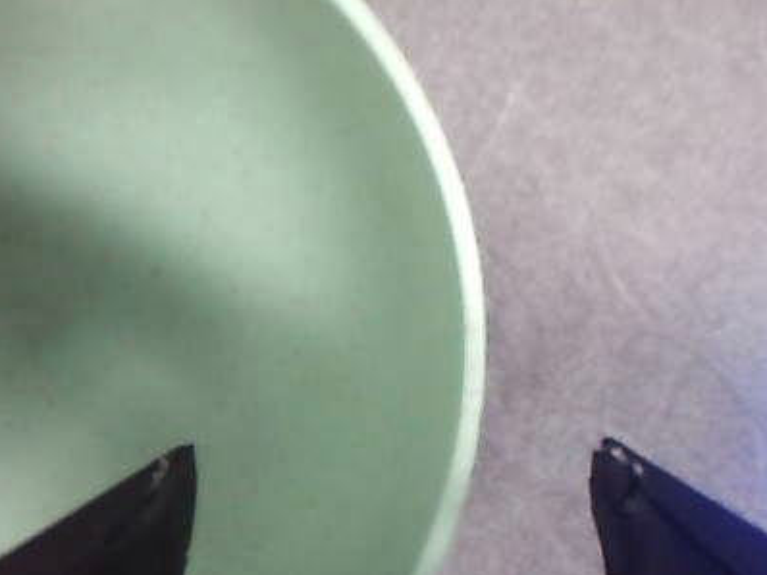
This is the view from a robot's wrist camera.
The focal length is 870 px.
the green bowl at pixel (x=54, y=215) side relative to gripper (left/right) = Left
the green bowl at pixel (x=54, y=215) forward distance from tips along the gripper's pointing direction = 8.6cm
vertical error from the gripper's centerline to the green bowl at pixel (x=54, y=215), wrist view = 1.7cm up
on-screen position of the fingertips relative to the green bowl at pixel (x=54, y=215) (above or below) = Below
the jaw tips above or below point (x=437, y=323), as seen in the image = Below
